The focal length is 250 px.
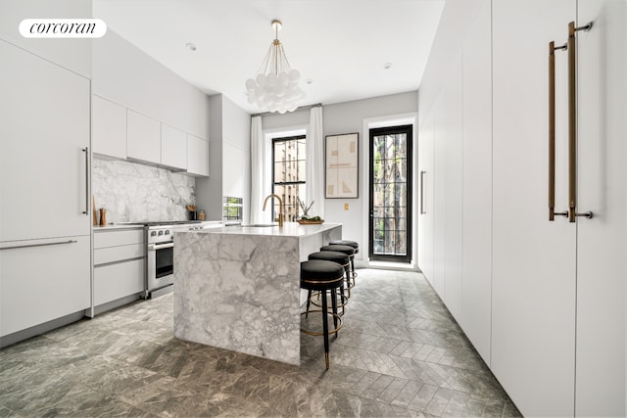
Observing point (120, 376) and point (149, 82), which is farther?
point (149, 82)

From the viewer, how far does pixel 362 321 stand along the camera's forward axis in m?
2.50

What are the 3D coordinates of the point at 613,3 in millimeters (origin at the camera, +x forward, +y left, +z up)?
(769, -925, 634)

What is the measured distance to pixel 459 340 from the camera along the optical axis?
212 centimetres

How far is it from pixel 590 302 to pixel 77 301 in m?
3.63

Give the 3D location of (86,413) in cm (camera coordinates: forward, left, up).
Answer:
(134, 122, -110)

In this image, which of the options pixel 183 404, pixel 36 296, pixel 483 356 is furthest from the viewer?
pixel 36 296

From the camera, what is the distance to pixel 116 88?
3.10m

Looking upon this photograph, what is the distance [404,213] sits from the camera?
4855 mm

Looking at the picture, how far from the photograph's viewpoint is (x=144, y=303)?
300 cm

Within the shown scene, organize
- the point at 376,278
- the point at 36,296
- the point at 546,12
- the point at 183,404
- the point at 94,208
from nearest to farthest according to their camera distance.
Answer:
the point at 546,12, the point at 183,404, the point at 36,296, the point at 94,208, the point at 376,278

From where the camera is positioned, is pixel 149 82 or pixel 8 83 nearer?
pixel 8 83

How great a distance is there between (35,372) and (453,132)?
372 centimetres

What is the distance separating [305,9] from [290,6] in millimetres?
160

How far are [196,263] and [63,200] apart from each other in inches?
57.8

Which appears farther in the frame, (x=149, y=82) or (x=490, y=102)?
(x=149, y=82)

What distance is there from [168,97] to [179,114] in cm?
28

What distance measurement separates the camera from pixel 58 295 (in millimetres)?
2270

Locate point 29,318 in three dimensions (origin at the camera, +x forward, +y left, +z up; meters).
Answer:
(2.08, 2.36, -0.91)

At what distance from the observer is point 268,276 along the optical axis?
5.94 ft

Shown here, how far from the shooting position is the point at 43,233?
217cm

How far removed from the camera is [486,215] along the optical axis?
5.26ft

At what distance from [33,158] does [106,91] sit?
1320 mm
